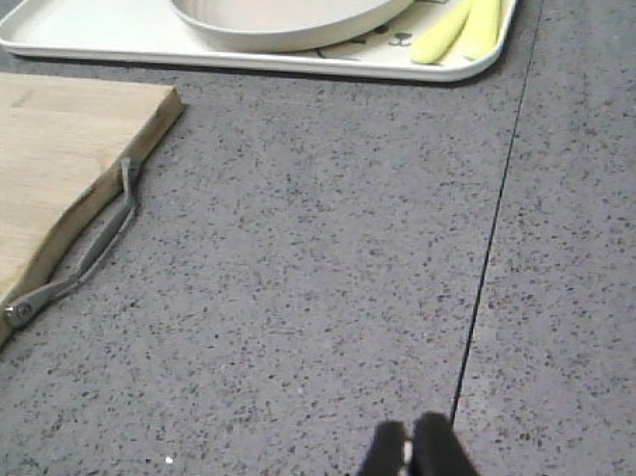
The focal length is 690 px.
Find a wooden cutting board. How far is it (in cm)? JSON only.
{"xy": [45, 139], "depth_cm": 41.1}
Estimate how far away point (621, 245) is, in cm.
33.1
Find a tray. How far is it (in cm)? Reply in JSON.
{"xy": [96, 10], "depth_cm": 54.1}
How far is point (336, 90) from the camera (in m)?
0.442
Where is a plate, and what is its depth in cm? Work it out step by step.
Pixel: (330, 2)
Opposite edges: (171, 6), (407, 6)
Span in the image = 407 - 171 = 236 px
Physical span: about 16.8 cm
Distance = focal length * physical span / span in the image = 690 * 16.8 / 236 = 49.1 cm
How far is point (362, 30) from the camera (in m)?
0.454
